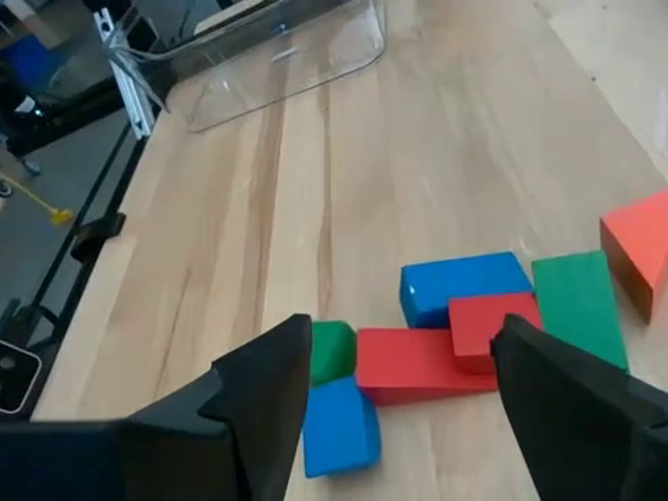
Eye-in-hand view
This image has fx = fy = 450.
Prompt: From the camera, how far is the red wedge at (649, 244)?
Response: The depth is 17.2 cm.

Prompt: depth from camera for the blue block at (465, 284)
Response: That's 21.6 cm.

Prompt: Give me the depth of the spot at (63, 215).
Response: I'd say 254.5 cm.

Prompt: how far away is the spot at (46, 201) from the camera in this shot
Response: 278.0 cm, roughly.

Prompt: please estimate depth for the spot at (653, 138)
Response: Looks like 23.5 cm.

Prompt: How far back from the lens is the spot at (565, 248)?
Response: The spot at (565, 248) sits about 22.0 cm away.

